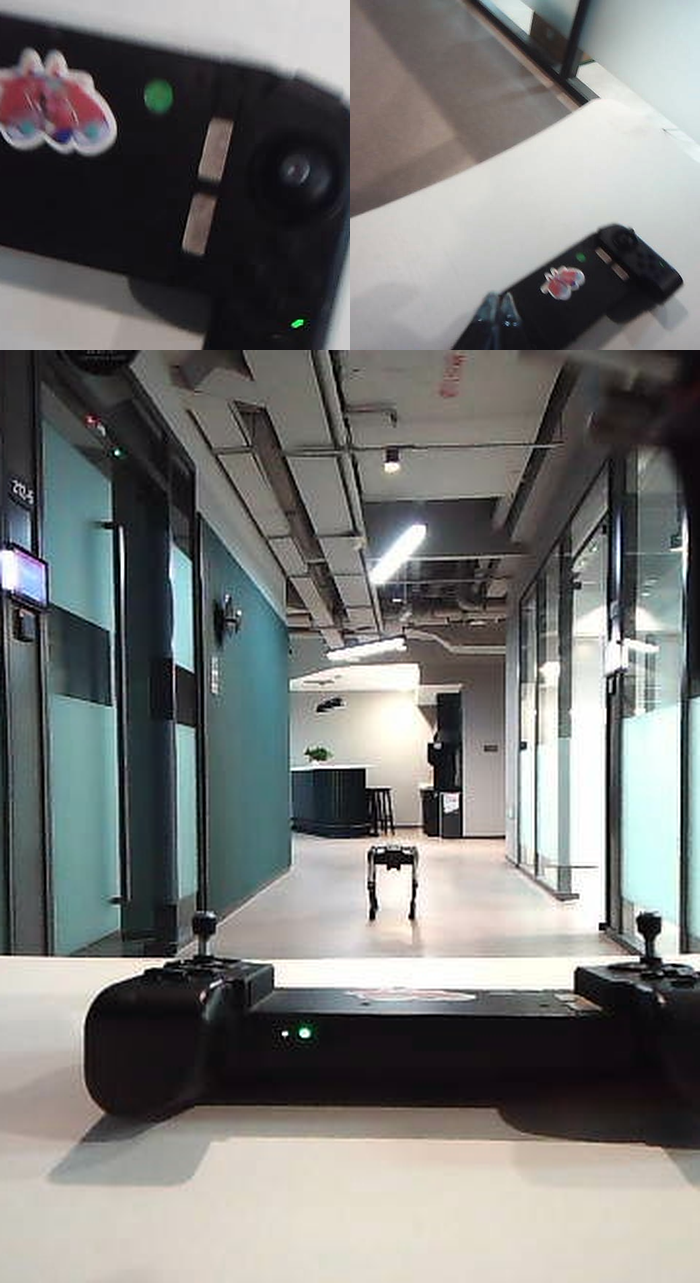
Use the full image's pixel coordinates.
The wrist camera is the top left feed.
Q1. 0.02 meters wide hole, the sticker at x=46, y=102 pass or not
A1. no

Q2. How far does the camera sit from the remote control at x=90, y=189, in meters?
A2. 0.209 meters

